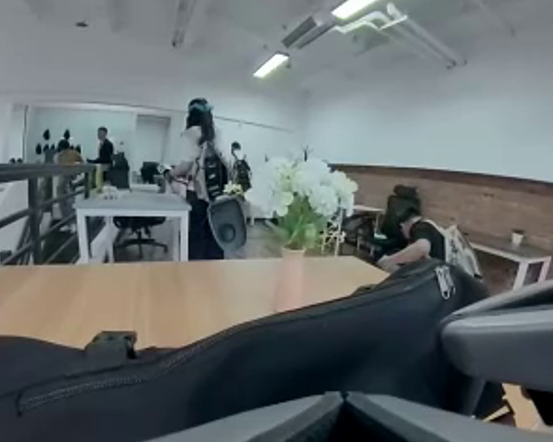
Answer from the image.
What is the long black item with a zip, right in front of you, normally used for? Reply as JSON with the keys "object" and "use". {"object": "black zipped bag", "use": "carrying and storing belongings"}
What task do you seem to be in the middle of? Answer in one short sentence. You seem to be handling a black zipped bag at a table, though the exact task isn't clear.
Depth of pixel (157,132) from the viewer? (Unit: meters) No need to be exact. roughly 5.6 m
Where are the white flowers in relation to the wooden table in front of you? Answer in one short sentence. The white flowers are in a vase at the far edge of the wooden table.
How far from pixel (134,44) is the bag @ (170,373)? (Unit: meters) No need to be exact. roughly 6.5 m
